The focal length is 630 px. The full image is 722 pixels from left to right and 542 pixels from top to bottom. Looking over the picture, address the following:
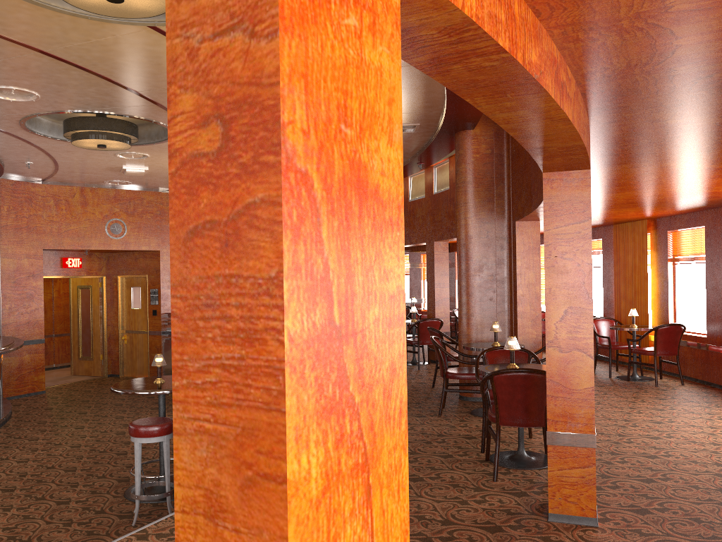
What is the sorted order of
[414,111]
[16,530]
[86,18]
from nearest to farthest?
1. [86,18]
2. [16,530]
3. [414,111]

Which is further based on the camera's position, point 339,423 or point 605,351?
point 605,351

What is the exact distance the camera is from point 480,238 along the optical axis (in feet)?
23.8

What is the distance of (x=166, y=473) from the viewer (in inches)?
191

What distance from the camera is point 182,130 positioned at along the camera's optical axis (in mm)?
1046

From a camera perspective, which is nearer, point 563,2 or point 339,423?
point 339,423

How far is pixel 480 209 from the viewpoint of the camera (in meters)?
7.26

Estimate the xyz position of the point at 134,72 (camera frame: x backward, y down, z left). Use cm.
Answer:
(-523, -173, 190)

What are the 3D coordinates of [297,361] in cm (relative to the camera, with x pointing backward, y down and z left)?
(-94, 12, 10)

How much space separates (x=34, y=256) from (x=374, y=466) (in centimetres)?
1090

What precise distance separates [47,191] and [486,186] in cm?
763

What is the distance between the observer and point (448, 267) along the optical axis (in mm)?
10584

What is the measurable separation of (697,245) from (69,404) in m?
9.34

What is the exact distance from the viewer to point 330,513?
3.26ft

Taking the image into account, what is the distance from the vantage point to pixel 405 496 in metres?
1.18

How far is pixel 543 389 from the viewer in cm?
432

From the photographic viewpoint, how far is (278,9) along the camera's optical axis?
913 mm

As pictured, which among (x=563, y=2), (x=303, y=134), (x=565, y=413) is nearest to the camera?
(x=303, y=134)

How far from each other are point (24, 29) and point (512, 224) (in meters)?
5.02

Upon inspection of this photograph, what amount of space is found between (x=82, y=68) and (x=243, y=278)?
495cm

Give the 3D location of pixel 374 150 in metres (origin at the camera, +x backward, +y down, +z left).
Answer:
(-1.11, -0.23, -0.02)

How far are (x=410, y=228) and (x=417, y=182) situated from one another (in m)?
0.83

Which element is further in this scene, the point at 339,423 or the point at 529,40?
the point at 529,40
